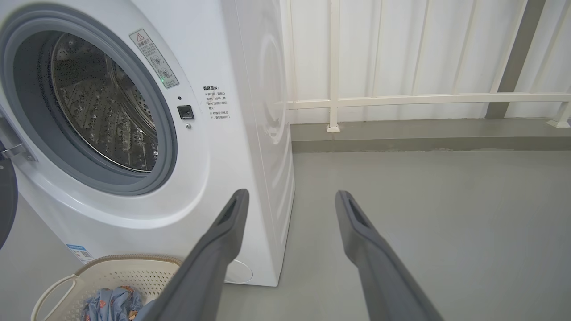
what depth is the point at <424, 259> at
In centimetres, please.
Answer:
Approx. 56.5 centimeters.
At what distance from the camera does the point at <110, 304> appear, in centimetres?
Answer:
Approx. 46.6 centimeters.
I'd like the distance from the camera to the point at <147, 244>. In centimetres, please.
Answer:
Approx. 50.1 centimeters.
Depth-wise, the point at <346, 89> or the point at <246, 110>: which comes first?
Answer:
The point at <246, 110>.
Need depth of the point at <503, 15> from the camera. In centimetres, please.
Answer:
Approx. 86.1 centimeters.
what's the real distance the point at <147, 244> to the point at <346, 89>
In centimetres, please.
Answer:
Approx. 103.1 centimeters.
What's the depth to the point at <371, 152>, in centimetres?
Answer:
Approx. 107.6 centimeters.
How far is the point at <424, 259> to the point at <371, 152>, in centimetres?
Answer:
Approx. 59.4 centimeters.
